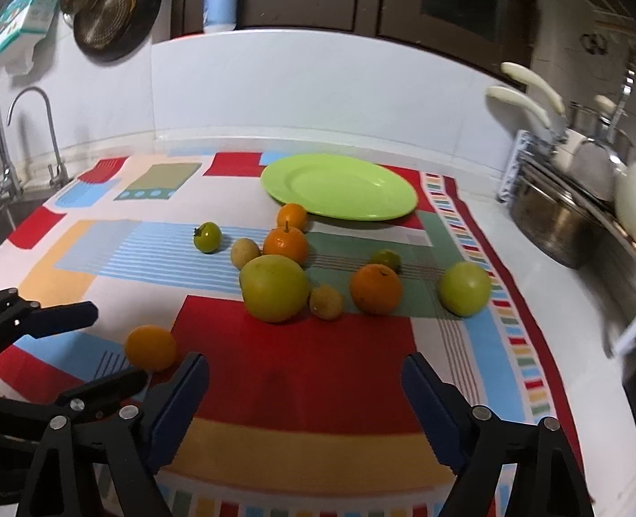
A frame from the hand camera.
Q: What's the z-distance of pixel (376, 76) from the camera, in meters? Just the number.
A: 0.393
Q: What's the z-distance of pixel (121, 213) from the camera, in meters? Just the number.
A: 0.306
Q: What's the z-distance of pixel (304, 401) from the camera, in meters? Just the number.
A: 0.158
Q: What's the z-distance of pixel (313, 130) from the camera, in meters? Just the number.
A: 0.461
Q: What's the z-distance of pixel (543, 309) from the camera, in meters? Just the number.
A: 0.250
